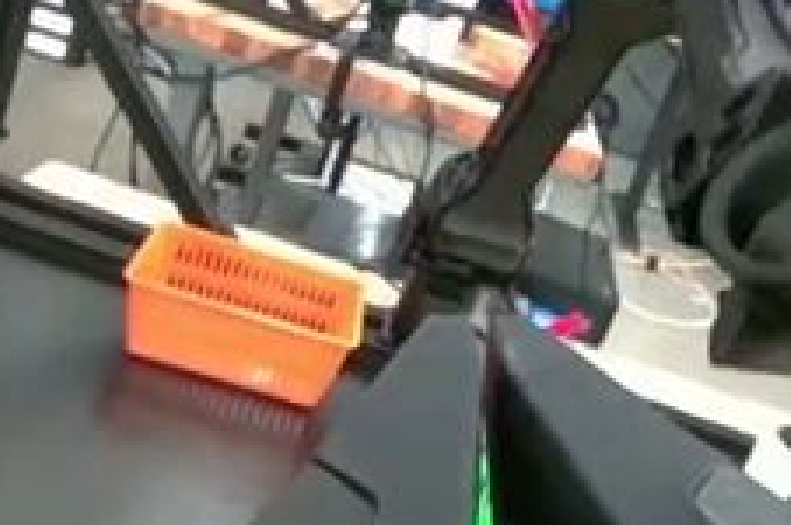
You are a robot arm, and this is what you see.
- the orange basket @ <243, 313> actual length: 15 cm
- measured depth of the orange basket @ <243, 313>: 71 cm
